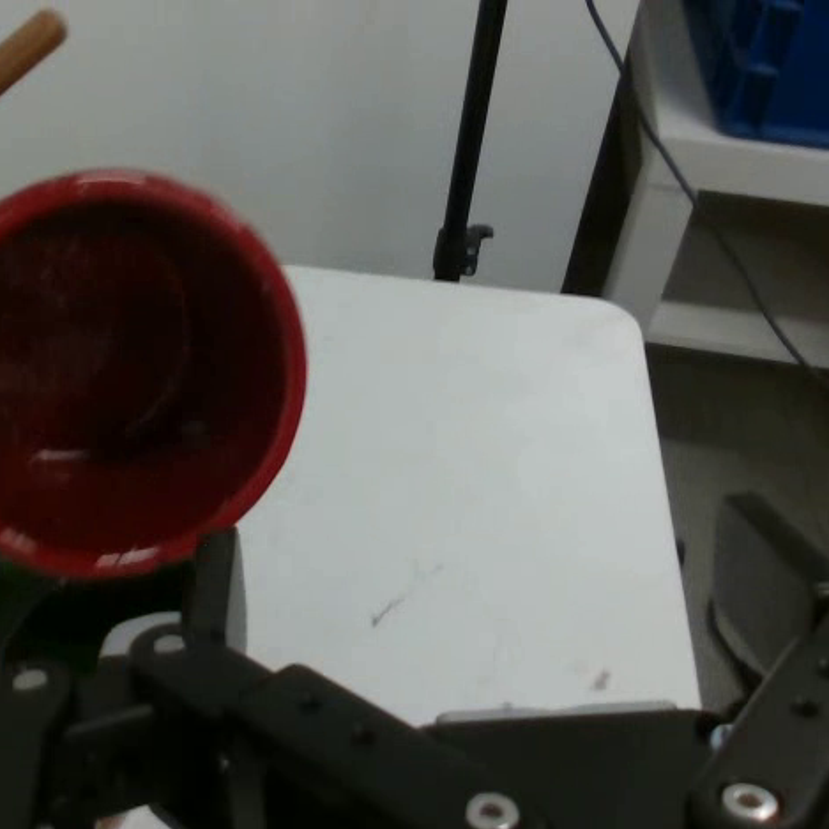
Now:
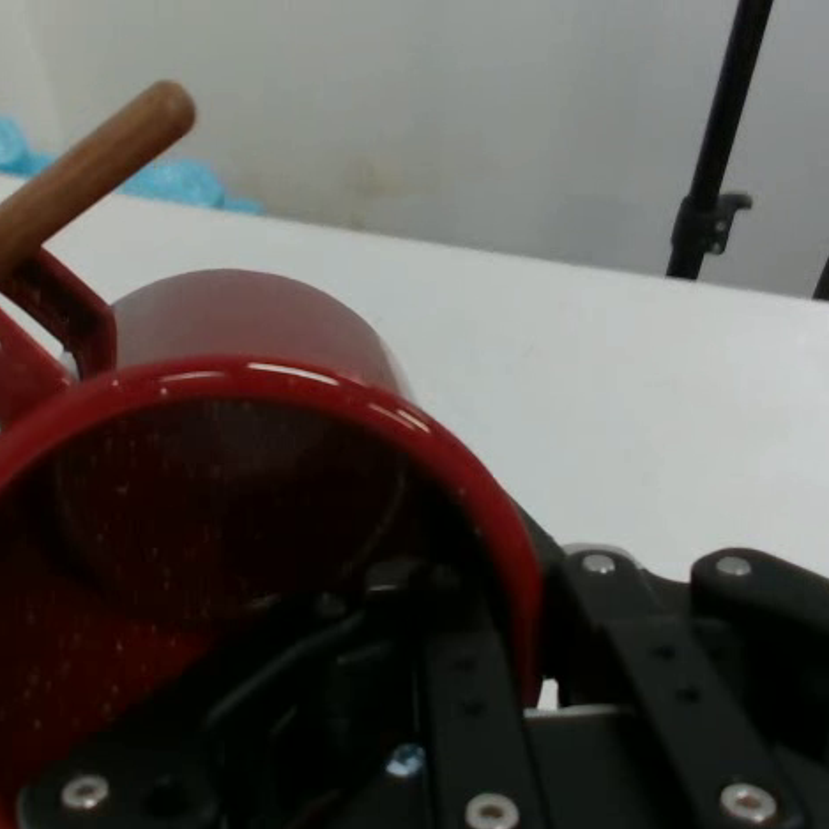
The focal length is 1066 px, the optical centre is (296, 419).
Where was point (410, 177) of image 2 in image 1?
hidden
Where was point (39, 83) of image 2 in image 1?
out of view
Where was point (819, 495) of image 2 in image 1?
[561, 433]
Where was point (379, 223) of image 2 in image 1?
hidden
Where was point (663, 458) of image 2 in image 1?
[443, 413]
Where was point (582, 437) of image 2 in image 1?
[378, 401]
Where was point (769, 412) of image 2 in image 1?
[520, 375]
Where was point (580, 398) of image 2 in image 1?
[374, 373]
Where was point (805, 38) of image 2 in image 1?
[526, 105]
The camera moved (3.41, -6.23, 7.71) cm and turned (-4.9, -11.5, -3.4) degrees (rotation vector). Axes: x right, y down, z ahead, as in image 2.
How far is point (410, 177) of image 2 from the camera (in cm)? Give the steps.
Match in image 1: hidden, so can't triangulate
Depth by eye ≈ 105.6 cm
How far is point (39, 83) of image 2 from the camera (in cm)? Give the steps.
Match in image 1: out of view, so can't triangulate
Depth by eye ≈ 105.0 cm
